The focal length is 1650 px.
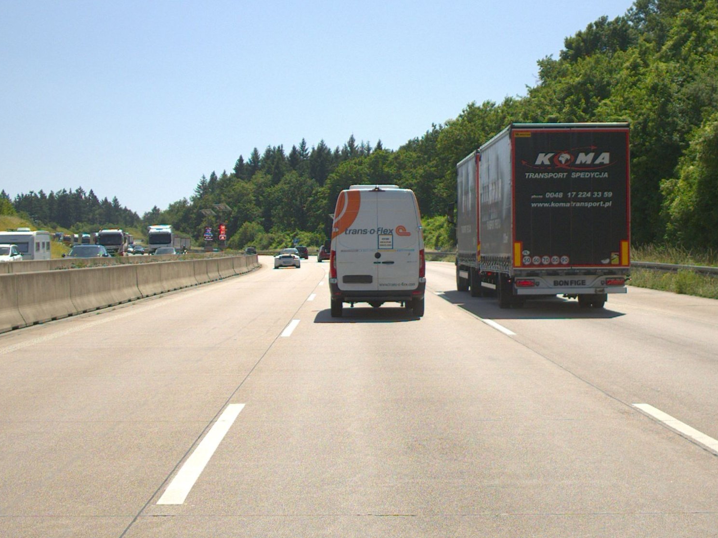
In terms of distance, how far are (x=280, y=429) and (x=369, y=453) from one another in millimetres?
1752

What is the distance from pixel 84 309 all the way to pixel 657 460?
25.9m

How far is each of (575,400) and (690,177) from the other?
57547 mm

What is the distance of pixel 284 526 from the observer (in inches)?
353

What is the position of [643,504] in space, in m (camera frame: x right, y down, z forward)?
(1.68, 1.39, 9.76)

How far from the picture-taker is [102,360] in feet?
73.0

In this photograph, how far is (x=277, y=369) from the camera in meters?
20.1

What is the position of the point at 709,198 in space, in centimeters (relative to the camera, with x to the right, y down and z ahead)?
(1332, -264, 6262)

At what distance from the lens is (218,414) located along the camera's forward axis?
14.9 metres

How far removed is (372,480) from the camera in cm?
1072

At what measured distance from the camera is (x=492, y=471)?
11128 millimetres

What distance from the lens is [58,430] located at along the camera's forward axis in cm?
1365

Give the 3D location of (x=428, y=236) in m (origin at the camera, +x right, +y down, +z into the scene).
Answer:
(1.33, -0.61, 31.69)

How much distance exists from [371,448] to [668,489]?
281 cm

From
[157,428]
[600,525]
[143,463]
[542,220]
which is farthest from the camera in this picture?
[542,220]

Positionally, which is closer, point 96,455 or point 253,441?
point 96,455

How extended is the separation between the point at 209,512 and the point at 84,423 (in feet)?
16.4

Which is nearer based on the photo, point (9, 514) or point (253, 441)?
point (9, 514)

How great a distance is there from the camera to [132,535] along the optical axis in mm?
8708

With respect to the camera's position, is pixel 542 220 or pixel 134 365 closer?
pixel 134 365

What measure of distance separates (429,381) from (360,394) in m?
1.66

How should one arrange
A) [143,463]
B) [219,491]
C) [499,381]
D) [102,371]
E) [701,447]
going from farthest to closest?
[102,371]
[499,381]
[701,447]
[143,463]
[219,491]

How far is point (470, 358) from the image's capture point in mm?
21976
